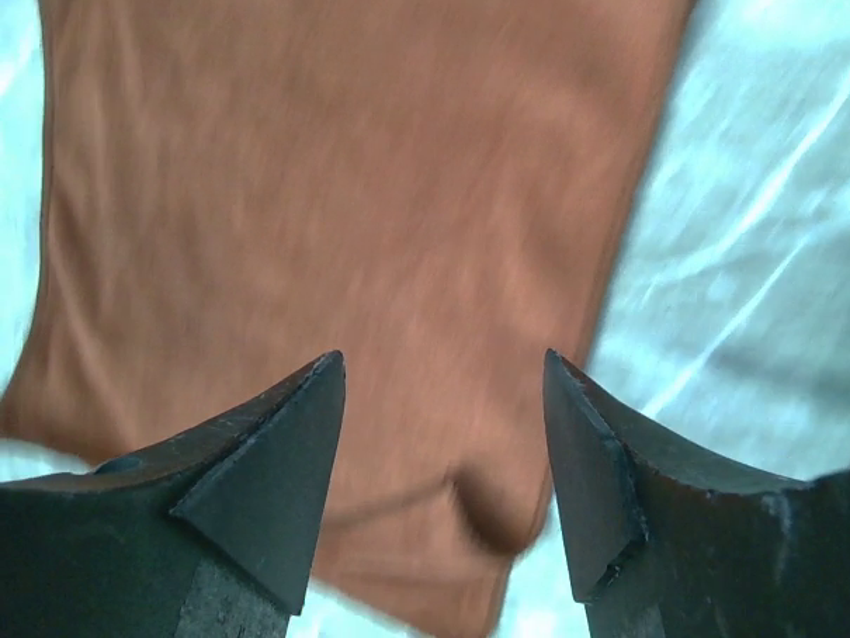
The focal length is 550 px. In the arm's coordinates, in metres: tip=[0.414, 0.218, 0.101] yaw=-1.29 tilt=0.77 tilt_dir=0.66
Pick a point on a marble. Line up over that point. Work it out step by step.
Marble: pixel (750, 328)
Spot straight below the gripper: (518, 312)
Error right in the picture: about 0.086 m
Error up in the picture: about -0.001 m
Picture right, in the arm's axes = (cos(yaw), sin(yaw)) = (cos(-1.29), sin(-1.29)) = (0.277, -0.961)
Picture up, in the arm's axes = (-sin(yaw), cos(yaw)) = (0.961, 0.277)
Move = error right * picture right + error up * picture up = 0.086 * (0.277, -0.961) + (-0.001) * (0.961, 0.277) = (0.023, -0.083) m
Goal = tip + move = (0.414, 0.218) + (0.023, -0.083) = (0.437, 0.135) m
Length of the move = sqrt(0.023^2 + (-0.083)^2) = 0.086 m
Lined up already (within 0.02 m)? 0.086 >= 0.02, so no
